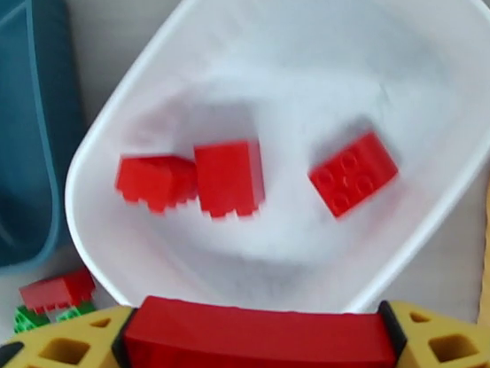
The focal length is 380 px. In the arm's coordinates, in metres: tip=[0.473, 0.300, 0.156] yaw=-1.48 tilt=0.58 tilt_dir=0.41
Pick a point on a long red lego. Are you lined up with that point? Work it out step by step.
Long red lego: pixel (257, 338)
Spot straight below the gripper: (272, 327)
Error right in the image ≈ 0.000 m
Error up in the image ≈ 0.006 m (measured in the arm's xy plane; from this camera angle, the point appears below the landing spot)
Image right, in the arm's axes = (cos(yaw), sin(yaw)) = (cos(-1.48), sin(-1.48)) = (0.091, -0.996)
Image up, in the arm's axes = (-sin(yaw), cos(yaw)) = (0.996, 0.091)
Move = error right × image right + error up × image up = 0.000 × (0.091, -0.996) + 0.006 × (0.996, 0.091) = (0.006, 0.001) m
New position = tip + move = (0.473, 0.300) + (0.006, 0.001) = (0.479, 0.301) m
Length of the move = √(0.006² + 0.001²) = 0.006 m
Lined up (within 0.02 m)? 0.006 < 0.02, so yes
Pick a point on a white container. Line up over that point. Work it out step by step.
White container: pixel (452, 3)
Spot straight below the gripper: (272, 327)
Error right in the image ≈ 0.080 m
Error up in the image ≈ 0.123 m
Image right, in the arm's axes = (cos(yaw), sin(yaw)) = (cos(-1.48), sin(-1.48)) = (0.091, -0.996)
Image up, in the arm's axes = (-sin(yaw), cos(yaw)) = (0.996, 0.091)
Move = error right × image right + error up × image up = 0.080 × (0.091, -0.996) + 0.123 × (0.996, 0.091) = (0.130, -0.068) m
New position = tip + move = (0.473, 0.300) + (0.130, -0.068) = (0.603, 0.232) m
Length of the move = √(0.130² + (-0.068)²) = 0.147 m
Lined up before the move (within 0.02 m)? 0.147 ≥ 0.02, so no
